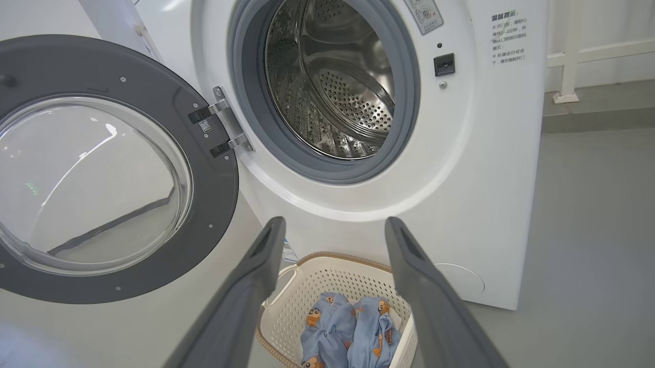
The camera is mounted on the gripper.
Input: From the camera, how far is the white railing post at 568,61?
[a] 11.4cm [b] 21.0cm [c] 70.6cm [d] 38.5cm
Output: c
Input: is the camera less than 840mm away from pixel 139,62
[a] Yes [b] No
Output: a
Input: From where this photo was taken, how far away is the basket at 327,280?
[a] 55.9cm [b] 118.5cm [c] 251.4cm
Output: a
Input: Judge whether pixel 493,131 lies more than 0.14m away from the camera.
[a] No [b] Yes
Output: b
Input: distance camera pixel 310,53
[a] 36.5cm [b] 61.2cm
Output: b
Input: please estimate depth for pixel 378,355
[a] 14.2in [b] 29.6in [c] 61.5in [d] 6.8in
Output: a
